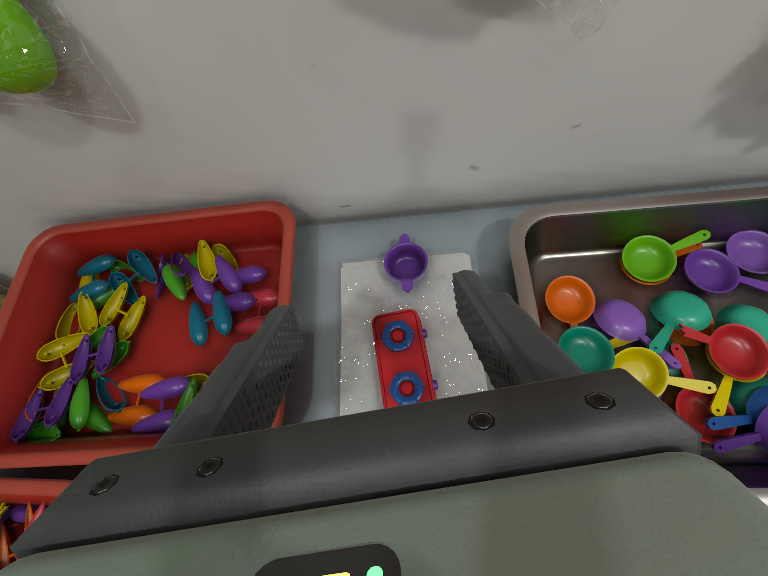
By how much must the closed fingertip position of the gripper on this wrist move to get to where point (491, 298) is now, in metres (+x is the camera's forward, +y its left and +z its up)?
(-0.046, -0.045, 0.007)

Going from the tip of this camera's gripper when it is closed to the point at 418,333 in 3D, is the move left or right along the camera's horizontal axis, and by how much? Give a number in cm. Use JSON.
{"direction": "right", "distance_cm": 3.3}

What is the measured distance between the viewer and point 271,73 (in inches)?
9.68

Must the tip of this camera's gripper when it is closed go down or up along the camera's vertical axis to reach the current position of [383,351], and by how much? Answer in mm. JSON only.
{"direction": "down", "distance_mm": 42}

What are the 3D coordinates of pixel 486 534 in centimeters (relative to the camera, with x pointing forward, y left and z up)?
(4.6, -1.3, -3.1)

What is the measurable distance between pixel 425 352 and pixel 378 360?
0.129 feet

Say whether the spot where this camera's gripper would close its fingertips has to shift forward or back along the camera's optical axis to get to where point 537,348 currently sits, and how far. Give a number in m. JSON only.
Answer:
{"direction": "back", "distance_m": 0.083}

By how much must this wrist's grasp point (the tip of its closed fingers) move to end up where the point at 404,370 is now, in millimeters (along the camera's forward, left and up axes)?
(116, -21, -56)

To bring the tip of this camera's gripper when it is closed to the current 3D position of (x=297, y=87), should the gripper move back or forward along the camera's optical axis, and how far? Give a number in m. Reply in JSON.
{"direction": "forward", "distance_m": 0.070}

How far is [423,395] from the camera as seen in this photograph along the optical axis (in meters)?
0.292

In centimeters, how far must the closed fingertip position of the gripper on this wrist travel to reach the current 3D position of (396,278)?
14.8

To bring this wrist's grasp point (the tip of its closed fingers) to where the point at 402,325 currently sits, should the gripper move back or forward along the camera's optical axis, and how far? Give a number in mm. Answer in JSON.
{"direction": "forward", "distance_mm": 128}

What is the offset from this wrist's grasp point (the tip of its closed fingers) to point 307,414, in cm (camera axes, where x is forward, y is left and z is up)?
(13.3, 6.2, -9.8)

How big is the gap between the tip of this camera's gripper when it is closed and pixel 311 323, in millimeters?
180

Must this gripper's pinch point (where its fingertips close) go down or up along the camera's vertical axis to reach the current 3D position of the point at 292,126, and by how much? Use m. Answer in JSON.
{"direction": "up", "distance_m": 0.136}

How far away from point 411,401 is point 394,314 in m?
0.075

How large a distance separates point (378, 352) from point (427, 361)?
0.041 meters

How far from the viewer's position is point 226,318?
1.140 feet

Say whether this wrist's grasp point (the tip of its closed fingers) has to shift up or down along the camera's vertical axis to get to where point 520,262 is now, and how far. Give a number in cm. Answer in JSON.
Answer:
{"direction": "up", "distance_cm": 3.2}

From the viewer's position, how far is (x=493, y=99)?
0.269 meters
